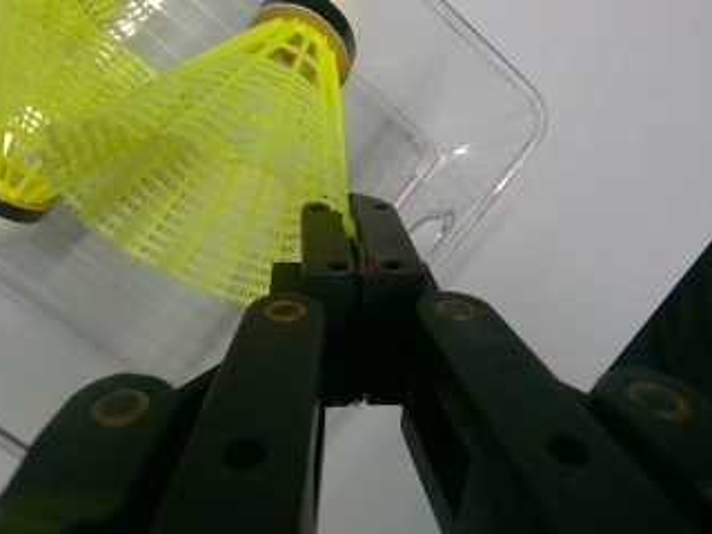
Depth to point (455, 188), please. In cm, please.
Approximately 24.4 cm
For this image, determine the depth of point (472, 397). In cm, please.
Approximately 6.2 cm
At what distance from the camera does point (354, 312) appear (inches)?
Approximately 3.5 in
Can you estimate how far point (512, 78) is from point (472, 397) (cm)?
Approximately 25.2 cm
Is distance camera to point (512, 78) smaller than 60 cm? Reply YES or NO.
YES
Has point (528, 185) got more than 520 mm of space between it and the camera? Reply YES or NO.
NO
